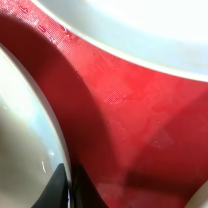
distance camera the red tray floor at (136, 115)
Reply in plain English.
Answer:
Relative to the camera, the red tray floor at (136, 115) sits at a depth of 81 mm.
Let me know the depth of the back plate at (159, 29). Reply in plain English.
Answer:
The back plate at (159, 29) lies at roughly 66 mm from the camera.
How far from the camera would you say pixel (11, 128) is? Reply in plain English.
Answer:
Seen from the camera, pixel (11, 128) lies at a depth of 90 mm.
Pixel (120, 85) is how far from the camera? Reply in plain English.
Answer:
The z-distance from the camera to pixel (120, 85) is 78 mm.
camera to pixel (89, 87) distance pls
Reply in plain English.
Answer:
The range from the camera to pixel (89, 87) is 80 mm.
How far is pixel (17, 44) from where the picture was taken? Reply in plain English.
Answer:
The distance between the lens and pixel (17, 44) is 78 mm.
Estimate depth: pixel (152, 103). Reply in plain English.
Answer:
Seen from the camera, pixel (152, 103) lies at a depth of 78 mm.
